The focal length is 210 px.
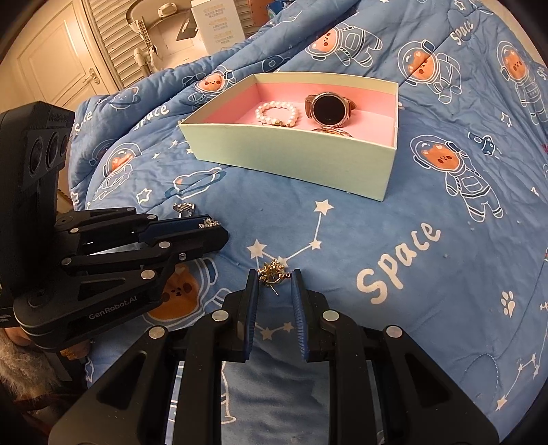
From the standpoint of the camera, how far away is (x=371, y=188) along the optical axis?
13.7 centimetres

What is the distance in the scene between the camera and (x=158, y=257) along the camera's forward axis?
0.10m

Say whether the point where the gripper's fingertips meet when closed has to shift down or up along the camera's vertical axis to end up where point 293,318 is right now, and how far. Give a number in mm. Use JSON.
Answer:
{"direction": "down", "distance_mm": 18}

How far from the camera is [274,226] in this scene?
149 millimetres

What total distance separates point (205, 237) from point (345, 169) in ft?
0.35

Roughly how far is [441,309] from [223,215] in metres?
0.17

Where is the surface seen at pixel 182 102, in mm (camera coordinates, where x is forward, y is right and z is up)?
(278, -147, 191)

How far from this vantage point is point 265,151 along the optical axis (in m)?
0.16

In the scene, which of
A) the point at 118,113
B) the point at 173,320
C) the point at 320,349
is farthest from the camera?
the point at 118,113

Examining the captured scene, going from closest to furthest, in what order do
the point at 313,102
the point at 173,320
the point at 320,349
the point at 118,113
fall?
the point at 320,349, the point at 173,320, the point at 313,102, the point at 118,113

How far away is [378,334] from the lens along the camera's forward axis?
0.220ft

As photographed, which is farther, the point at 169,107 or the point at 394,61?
the point at 169,107

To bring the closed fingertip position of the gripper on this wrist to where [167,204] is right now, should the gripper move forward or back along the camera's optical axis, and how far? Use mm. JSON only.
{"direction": "forward", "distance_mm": 56}

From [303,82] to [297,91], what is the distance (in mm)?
17

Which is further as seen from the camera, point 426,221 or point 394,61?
point 394,61

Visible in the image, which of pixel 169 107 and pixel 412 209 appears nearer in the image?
pixel 412 209

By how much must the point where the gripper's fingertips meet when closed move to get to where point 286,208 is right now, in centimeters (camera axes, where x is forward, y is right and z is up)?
(2.7, 0.9, 4.6)

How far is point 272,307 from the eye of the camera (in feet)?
0.38

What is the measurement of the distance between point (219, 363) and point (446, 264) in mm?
140

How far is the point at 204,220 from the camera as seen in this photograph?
15.1 cm

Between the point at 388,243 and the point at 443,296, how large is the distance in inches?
2.07

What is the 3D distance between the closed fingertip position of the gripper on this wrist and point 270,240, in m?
0.03

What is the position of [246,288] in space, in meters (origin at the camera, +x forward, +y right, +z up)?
(0.101, -0.014, -0.033)

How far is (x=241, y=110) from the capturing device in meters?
0.26

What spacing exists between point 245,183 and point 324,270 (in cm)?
10.2

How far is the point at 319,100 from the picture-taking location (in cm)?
19.0

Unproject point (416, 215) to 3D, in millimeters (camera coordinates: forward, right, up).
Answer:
(127, 103, 4)
